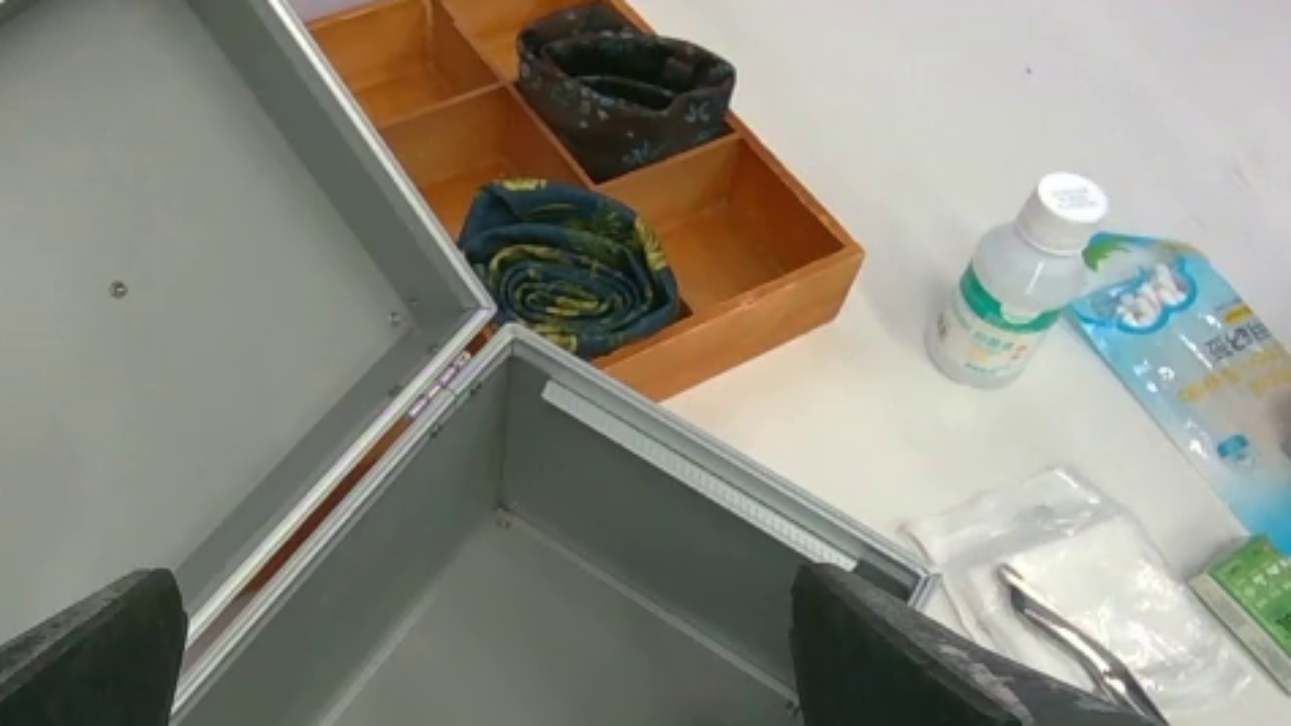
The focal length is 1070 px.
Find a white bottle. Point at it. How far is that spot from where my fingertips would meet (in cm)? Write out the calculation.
Where the fingertips would meet: pixel (480, 589), depth: about 14.9 cm
White bottle: pixel (1020, 278), depth: about 44.0 cm
Ahead = object depth - fingertip depth = 44.0 - 14.9 = 29.1 cm
Right of the fingertips: about 22.1 cm
Down from the fingertips: about -9.2 cm
Total distance = sqrt(ahead^2 + right^2 + down^2) = sqrt(29.1^2 + 22.1^2 + (-9.2)^2) = 37.7 cm
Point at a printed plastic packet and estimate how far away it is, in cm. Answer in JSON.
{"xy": [1167, 319], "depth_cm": 49.6}
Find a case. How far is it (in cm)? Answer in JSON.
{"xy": [42, 303], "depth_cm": 29.6}
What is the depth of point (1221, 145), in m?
0.586
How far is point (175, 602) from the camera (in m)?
0.148
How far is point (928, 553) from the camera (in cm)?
44.3
